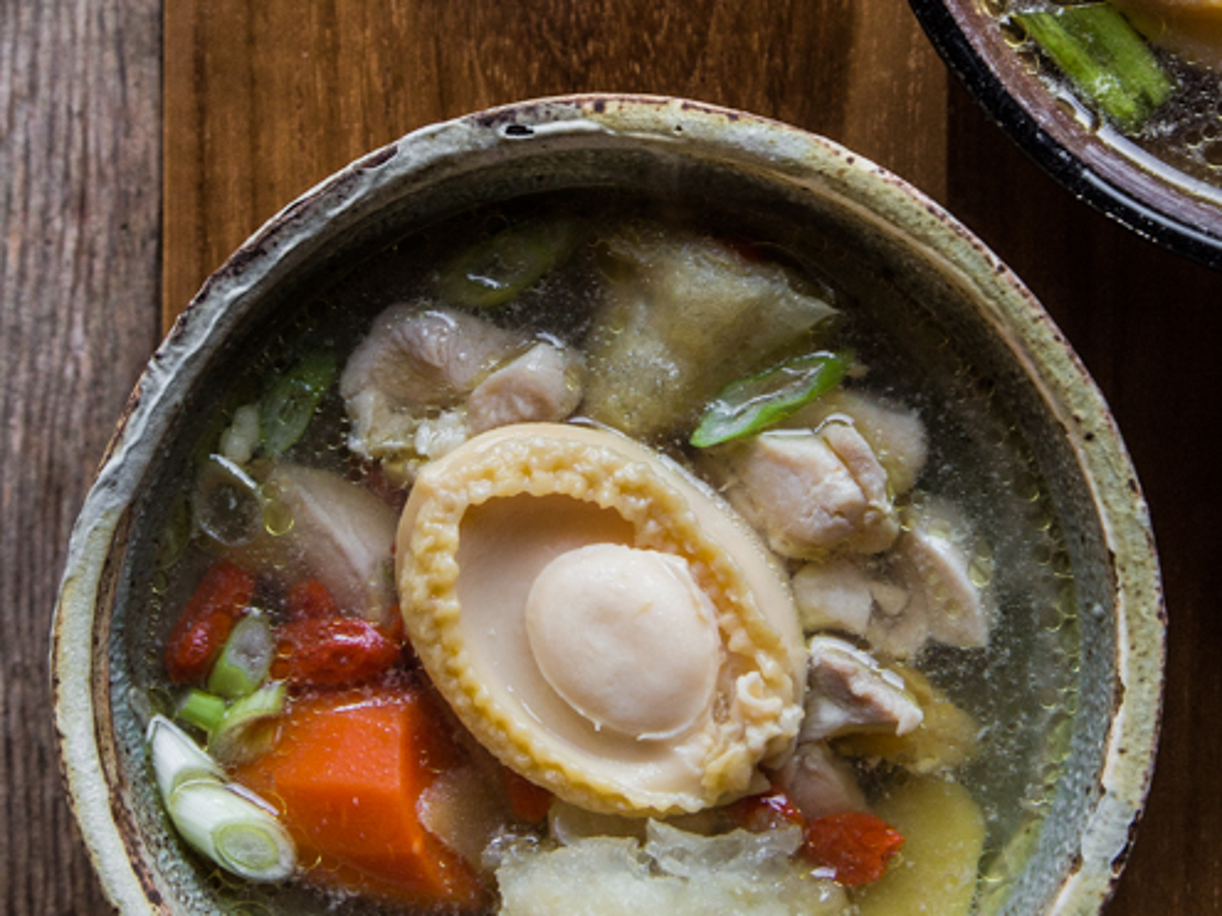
[request] How far back from the lens is the carrot chunk seen at (366, 796)?
A: 35.3 inches
B: 21.7 inches
C: 13.3 inches
[reply] C
[request] Guess how far the surface at (257, 581) is from the lens.
A: 25.9 inches
B: 13.6 inches
[reply] B
[request] Say the depth of the white ceramic bowl of soup seen at (1047, 630).
A: 27.1 inches
B: 6.6 inches
C: 3.3 inches
D: 13.4 inches
[reply] D
[request] whats closer to the camera the surface at (75, 191) or the surface at (216, 662)
A: the surface at (216, 662)
B: the surface at (75, 191)
[reply] A
[request] How far does the surface at (875, 314) lie from the point of view of this shot?
A: 25.8 inches
B: 48.5 inches
C: 13.8 inches
D: 91.0 inches
[reply] C
